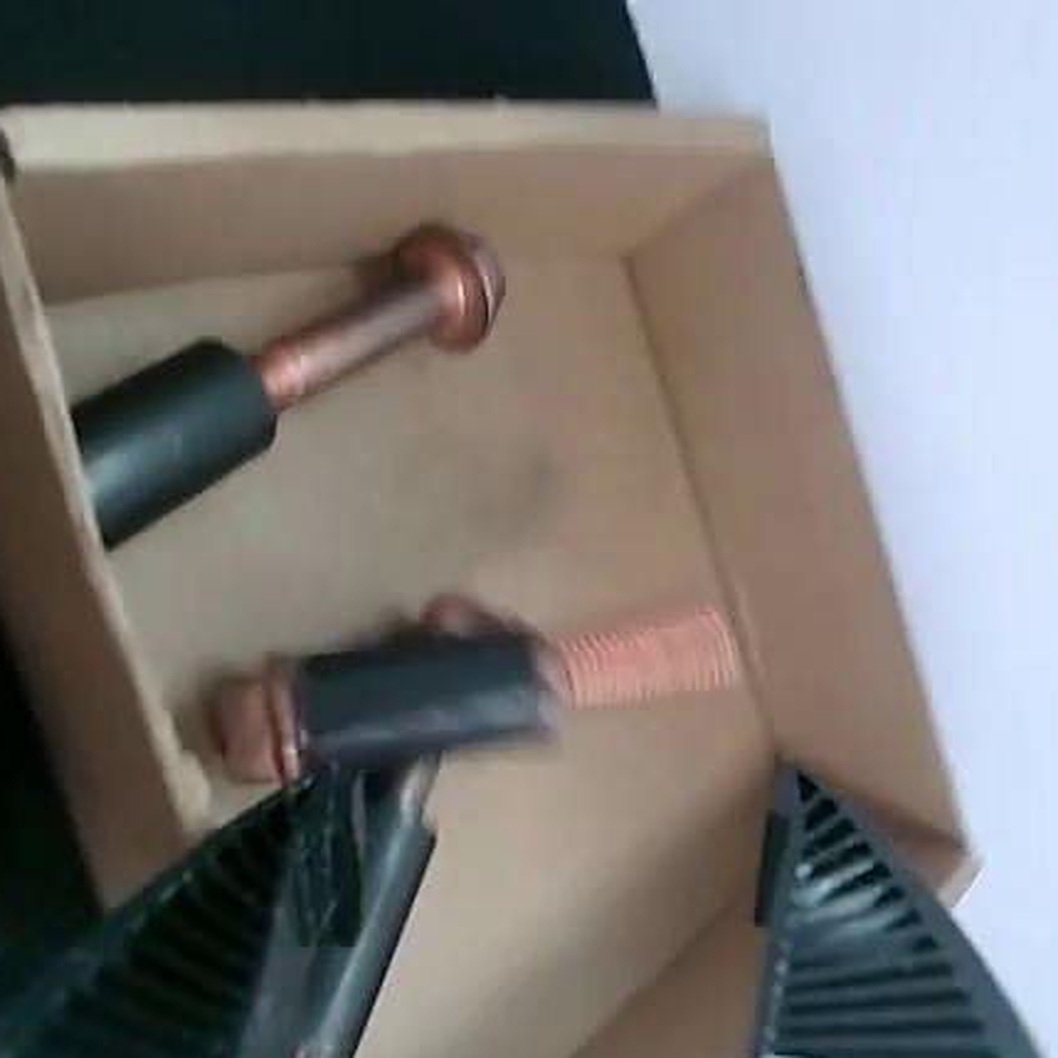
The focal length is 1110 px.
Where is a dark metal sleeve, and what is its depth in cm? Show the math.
Location: (166, 432)
Endpoints: (131, 375), (200, 492)
Size in pixels = √((200 - 131)² + (492 - 375)²) = 136 px
Actual size ≈ 1.6 cm
Depth = focal length × actual size / size in pixels = 1110 × 1.6 / 136 = 13.1 cm
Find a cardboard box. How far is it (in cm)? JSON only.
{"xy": [642, 450], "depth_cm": 21.6}
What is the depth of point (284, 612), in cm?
16.0
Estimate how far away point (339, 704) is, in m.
0.140
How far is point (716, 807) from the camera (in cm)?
22.3
